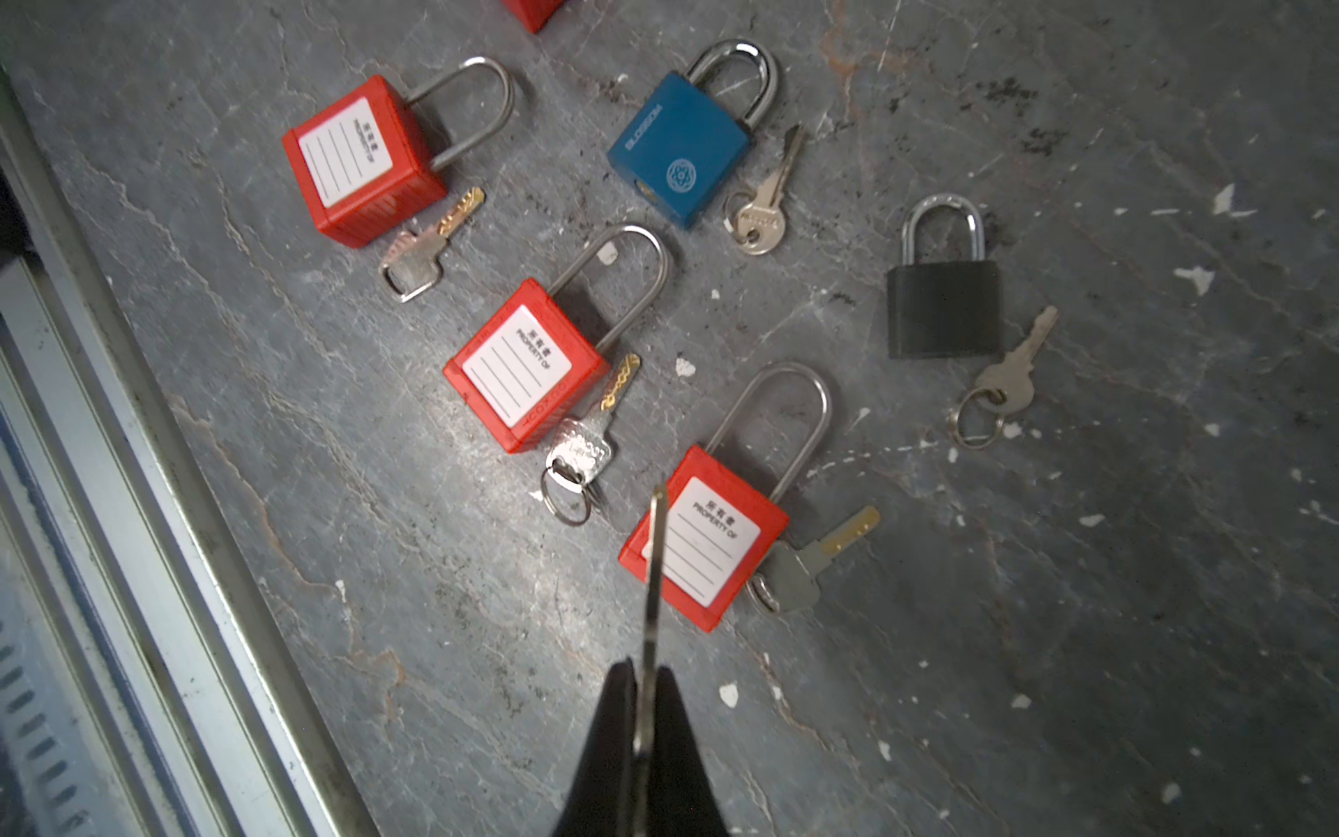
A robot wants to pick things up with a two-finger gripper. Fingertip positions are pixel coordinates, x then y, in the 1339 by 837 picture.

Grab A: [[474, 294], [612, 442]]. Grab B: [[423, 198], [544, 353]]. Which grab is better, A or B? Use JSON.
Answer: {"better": "A", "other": "finger_hits_object"}

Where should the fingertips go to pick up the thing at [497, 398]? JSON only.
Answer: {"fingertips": [[473, 435], [601, 303]]}

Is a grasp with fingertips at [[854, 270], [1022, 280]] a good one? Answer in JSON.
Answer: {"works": true}

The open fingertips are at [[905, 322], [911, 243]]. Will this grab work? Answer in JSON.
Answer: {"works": false, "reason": "too_narrow"}

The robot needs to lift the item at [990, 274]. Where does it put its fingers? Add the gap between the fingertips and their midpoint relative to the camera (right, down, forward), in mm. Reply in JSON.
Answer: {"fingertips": [[852, 285], [1021, 276]], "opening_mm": 54, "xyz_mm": [101, -44, 161]}

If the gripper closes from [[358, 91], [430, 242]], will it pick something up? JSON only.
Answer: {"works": true}

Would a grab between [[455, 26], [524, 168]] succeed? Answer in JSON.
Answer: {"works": false, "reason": "slips"}

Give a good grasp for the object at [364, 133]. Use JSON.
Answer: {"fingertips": [[339, 89], [457, 237]]}

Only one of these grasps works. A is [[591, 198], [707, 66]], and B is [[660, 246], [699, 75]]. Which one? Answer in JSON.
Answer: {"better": "A", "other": "blocked"}

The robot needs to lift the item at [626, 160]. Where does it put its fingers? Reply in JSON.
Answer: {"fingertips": [[619, 109], [742, 214]]}

